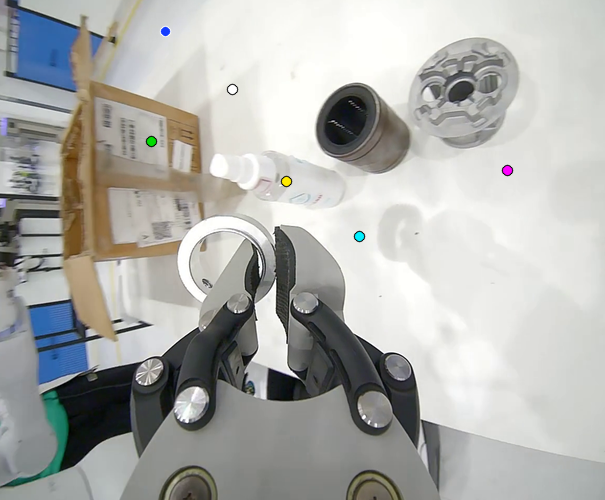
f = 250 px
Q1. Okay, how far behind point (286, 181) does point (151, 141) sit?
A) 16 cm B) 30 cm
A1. A

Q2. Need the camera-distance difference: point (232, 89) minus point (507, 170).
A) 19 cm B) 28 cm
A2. A

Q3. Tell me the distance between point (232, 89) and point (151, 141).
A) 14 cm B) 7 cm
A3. A

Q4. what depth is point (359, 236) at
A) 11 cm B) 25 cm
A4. B

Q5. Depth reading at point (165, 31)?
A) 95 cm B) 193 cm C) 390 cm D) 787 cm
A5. B

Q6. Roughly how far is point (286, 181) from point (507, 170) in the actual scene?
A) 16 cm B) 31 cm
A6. A

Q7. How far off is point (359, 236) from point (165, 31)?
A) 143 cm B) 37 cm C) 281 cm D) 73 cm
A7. C

